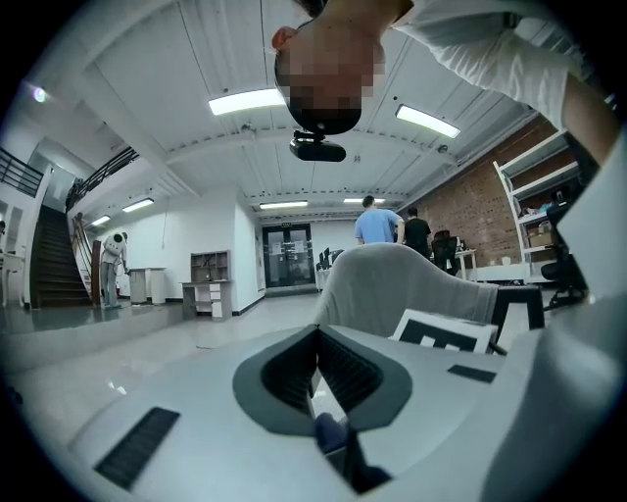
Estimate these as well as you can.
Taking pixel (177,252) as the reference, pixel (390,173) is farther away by 0.60m.
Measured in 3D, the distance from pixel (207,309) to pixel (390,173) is 5.16m.
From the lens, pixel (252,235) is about 4.00m away.
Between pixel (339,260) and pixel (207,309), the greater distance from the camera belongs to pixel (207,309).
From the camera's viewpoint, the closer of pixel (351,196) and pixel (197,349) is pixel (197,349).
